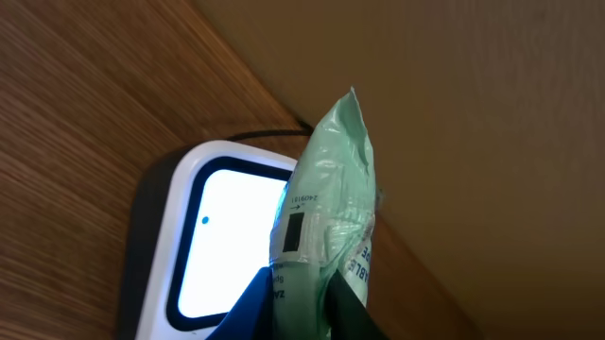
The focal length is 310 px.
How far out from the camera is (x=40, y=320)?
15.7 cm

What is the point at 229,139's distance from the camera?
0.833ft

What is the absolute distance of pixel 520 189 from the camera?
27.9cm

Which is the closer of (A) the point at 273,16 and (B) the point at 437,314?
(A) the point at 273,16

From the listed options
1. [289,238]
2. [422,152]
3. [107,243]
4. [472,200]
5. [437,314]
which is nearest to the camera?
[289,238]

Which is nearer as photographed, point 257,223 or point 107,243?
point 257,223

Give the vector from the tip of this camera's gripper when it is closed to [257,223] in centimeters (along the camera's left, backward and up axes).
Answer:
(2.2, -6.7, 0.6)

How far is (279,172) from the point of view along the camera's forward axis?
0.166 meters

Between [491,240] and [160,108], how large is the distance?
377mm

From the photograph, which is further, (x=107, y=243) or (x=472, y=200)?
(x=472, y=200)

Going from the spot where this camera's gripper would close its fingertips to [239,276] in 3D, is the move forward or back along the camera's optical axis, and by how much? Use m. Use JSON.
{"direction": "forward", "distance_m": 0.066}

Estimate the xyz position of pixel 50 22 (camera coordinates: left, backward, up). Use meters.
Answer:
(0.145, -0.177, 0.086)

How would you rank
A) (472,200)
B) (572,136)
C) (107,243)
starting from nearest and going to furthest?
(107,243), (572,136), (472,200)

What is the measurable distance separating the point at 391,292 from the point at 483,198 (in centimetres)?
18.0

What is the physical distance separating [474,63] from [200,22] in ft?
0.689

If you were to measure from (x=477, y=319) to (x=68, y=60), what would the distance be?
0.706m

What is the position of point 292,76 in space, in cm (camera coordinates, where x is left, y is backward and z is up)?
(0.6, -27.7, 8.3)

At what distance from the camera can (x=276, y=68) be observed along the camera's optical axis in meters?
0.276

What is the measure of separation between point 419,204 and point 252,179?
0.264m

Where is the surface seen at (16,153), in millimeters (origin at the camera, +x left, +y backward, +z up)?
(148, -159, 8)

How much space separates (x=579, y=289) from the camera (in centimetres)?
36.6

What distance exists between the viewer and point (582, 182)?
247mm

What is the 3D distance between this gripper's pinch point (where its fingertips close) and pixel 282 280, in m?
0.021

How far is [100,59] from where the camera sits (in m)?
0.193

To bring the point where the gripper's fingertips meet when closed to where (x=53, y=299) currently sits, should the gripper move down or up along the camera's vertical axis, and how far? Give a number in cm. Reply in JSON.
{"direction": "down", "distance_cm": 3.5}

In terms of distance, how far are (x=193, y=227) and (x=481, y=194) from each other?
0.933 ft

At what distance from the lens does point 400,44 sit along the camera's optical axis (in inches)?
8.52
